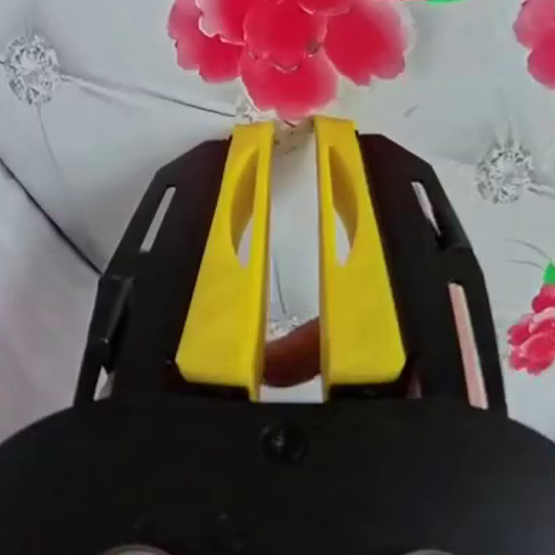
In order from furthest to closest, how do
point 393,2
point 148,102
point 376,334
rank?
point 148,102, point 393,2, point 376,334

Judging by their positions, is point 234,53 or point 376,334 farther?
point 234,53

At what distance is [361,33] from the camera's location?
0.469 ft

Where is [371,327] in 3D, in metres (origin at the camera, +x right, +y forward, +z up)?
(0.016, 0.072, -0.009)

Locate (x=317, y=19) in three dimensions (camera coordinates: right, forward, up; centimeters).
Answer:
(1.8, 14.1, 10.6)

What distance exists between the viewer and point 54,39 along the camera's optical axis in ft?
0.499

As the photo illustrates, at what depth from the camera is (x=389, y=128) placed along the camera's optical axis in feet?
0.545

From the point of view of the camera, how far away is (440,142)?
0.167 meters

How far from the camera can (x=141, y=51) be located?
0.155 meters

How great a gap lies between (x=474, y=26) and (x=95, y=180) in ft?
0.662

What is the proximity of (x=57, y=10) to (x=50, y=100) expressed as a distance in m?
0.046

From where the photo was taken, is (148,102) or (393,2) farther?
(148,102)

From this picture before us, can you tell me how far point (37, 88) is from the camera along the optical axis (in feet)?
0.547

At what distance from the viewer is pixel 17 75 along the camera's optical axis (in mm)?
163

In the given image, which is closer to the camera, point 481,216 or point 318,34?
point 318,34

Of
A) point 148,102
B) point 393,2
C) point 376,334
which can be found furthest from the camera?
point 148,102

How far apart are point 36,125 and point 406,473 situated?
219 millimetres

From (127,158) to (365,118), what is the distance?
0.118m

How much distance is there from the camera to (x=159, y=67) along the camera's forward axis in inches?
6.26

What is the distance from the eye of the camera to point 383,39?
143 millimetres

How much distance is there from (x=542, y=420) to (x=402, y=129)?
284 mm

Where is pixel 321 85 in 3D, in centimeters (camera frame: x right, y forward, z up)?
(2.0, 15.7, 8.1)

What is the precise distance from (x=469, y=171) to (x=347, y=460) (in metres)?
0.163
